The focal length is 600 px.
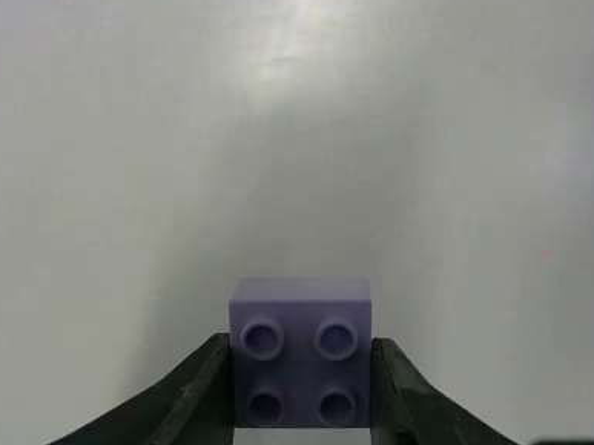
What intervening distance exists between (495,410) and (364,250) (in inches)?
2.73

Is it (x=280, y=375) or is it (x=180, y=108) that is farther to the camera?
(x=180, y=108)

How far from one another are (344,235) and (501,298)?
5.3 centimetres

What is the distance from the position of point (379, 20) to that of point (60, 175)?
0.332 ft

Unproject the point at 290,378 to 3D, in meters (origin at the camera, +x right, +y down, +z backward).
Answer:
(-0.001, 0.035, -0.134)

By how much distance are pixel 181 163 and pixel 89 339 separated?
0.205 ft

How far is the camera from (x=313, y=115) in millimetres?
176

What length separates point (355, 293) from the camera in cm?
13.8

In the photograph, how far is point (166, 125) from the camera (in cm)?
17.6

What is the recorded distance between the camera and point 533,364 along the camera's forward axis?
7.36 inches

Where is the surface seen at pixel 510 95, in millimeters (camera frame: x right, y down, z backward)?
(62, -36, -174)

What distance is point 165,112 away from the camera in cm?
17.6

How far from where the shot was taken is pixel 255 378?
0.135 m

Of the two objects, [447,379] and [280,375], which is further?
[447,379]

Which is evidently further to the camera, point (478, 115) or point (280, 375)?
point (478, 115)

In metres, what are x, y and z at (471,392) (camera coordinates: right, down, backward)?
(0.057, 0.055, -0.188)

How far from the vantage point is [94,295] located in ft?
0.605

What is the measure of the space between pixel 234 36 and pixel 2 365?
0.123 metres

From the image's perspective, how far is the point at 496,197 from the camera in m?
0.179

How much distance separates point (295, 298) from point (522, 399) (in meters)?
0.101

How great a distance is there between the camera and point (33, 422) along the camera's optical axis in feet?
0.627
